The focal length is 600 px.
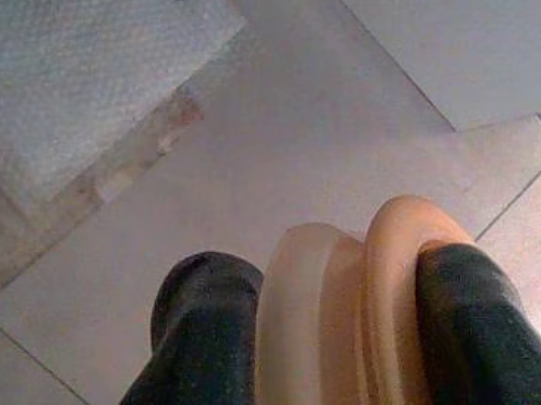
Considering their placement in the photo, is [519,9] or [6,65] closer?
[519,9]

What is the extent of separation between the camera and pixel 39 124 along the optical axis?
1.957 feet

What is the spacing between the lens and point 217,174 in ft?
2.070

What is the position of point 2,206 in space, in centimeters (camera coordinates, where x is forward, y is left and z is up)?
(59.8, 26.4, -0.6)

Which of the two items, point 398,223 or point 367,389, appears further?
point 398,223

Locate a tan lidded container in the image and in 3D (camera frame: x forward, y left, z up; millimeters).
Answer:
[354, 385], at (65, -9, -21)

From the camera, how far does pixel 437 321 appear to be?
0.228ft

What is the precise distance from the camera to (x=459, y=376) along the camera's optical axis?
6.2cm

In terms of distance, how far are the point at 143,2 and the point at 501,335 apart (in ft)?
1.971

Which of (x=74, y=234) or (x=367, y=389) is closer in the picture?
(x=367, y=389)

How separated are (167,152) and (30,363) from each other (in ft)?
0.851

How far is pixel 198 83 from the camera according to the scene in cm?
62.2

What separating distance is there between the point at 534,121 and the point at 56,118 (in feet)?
1.736

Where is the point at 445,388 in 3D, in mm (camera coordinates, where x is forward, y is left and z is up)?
(63, -19, -20)

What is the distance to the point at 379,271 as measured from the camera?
0.079 meters

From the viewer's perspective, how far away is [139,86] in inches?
23.98

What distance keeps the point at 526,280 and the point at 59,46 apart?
0.576m

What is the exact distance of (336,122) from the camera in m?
0.654
